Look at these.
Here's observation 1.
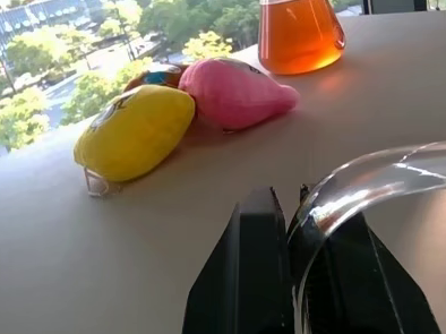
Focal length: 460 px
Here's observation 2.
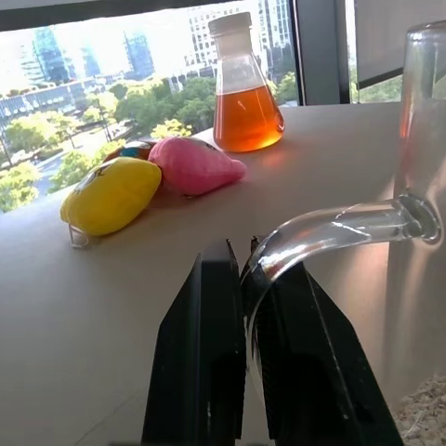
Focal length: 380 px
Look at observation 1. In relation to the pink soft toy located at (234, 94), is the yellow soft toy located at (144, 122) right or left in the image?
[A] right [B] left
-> [B] left
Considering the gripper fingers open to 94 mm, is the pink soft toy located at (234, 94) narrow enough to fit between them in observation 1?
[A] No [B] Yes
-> [B] Yes
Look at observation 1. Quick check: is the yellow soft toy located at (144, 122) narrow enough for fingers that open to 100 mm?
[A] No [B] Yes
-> [B] Yes
